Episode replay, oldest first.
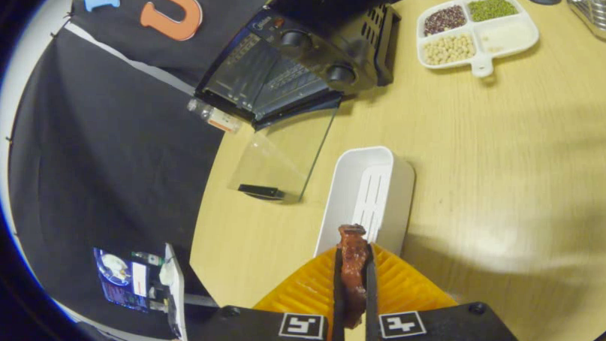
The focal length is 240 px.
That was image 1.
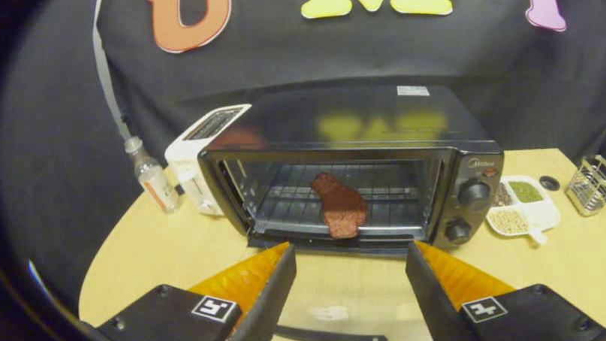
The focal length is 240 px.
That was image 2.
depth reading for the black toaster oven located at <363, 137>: 23.3cm
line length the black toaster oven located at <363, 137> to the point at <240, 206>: 20.2cm
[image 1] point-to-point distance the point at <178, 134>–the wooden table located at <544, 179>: 113.7cm
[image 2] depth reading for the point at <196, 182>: 39.3cm
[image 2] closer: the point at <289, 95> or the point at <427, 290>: the point at <427, 290>
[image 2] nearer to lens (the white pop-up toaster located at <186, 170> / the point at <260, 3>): the white pop-up toaster located at <186, 170>
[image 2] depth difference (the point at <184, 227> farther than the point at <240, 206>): 11.1cm
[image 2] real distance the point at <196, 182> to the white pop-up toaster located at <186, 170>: 3.1cm
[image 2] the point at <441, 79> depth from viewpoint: 45.5cm
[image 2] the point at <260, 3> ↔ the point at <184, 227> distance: 59.9cm
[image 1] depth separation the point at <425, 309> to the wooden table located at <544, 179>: 4.2cm
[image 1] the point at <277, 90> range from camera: 48.3cm
